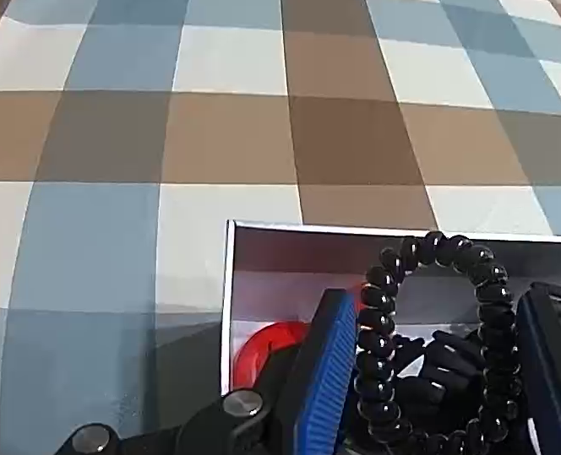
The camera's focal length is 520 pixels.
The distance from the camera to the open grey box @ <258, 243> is 6.0 inches.
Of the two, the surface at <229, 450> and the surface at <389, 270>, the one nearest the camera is the surface at <229, 450>.
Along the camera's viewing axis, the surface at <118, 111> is 10.0 inches out.
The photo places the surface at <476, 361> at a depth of 5.7 inches.
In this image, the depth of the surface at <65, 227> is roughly 8.4 inches.
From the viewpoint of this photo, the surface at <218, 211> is 8.9 inches away.
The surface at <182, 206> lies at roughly 8.9 inches from the camera.
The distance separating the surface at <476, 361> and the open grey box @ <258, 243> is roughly 2.9 inches.
